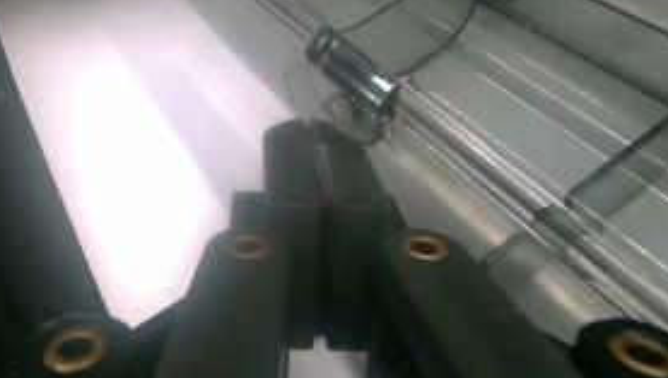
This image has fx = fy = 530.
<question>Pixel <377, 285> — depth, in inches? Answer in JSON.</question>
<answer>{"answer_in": 2.8}</answer>
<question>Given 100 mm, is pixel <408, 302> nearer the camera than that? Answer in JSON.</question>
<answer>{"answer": true}</answer>
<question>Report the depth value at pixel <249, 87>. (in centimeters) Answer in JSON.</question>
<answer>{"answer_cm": 15.2}</answer>
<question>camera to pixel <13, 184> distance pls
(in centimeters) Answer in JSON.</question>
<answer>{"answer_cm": 24.5}</answer>
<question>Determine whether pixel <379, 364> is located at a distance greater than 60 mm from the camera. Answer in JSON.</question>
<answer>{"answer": true}</answer>
